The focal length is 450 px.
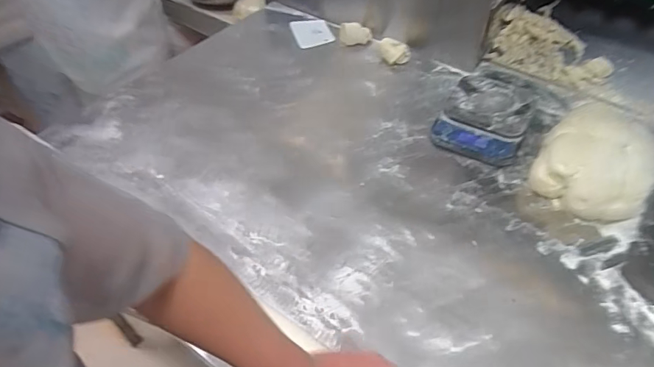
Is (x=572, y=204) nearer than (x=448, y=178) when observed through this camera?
Yes

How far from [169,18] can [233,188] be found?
1.27m

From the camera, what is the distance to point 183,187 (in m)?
0.77

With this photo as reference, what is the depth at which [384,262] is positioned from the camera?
660 millimetres

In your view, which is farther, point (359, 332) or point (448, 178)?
point (448, 178)

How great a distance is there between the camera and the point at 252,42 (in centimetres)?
107.5

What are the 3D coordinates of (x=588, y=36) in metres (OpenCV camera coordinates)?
(0.577, -0.325, 0.964)

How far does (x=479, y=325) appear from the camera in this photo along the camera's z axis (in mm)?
593

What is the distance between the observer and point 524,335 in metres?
0.58

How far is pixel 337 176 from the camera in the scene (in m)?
0.79

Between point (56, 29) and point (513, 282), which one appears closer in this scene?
point (513, 282)

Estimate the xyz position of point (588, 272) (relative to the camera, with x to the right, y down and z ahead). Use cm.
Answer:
(37.6, 12.7, 63.9)

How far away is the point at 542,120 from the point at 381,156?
328 millimetres

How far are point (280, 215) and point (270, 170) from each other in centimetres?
10.4

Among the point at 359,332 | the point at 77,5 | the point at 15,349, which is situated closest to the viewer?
the point at 15,349

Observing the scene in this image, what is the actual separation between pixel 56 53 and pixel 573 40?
1.52 metres

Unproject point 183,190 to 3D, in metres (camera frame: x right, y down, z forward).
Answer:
(-0.236, 0.010, 0.767)

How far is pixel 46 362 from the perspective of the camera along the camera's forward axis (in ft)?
0.62

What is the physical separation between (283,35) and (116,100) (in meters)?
0.41

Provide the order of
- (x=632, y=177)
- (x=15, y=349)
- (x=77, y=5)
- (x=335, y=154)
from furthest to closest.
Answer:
(x=77, y=5), (x=335, y=154), (x=632, y=177), (x=15, y=349)

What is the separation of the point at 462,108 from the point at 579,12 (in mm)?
421

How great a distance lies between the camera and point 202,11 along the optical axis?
5.424 feet

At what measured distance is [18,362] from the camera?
184mm
